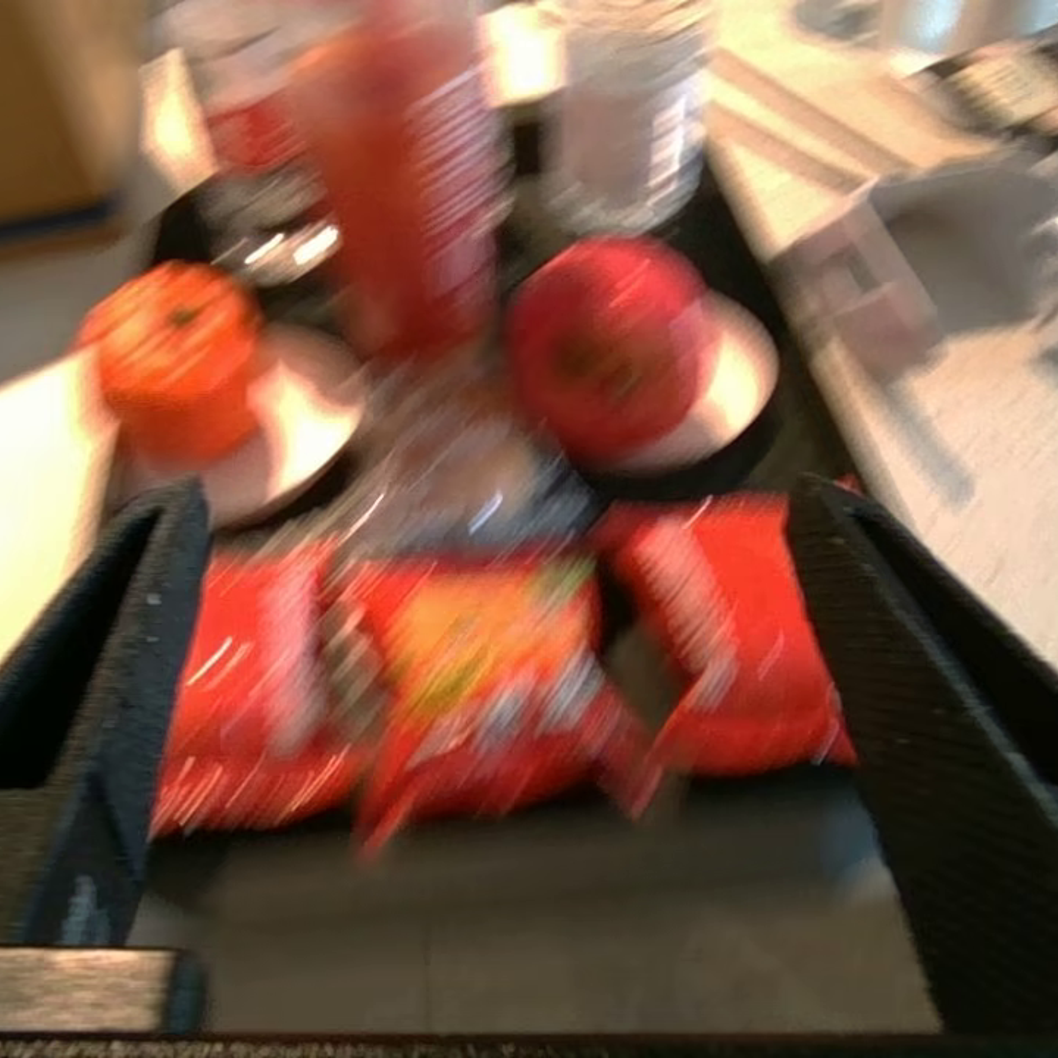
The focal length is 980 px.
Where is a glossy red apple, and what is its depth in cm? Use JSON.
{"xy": [606, 321], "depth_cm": 33.6}
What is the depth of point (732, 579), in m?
0.292
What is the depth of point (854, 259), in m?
0.397
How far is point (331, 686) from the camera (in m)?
0.310
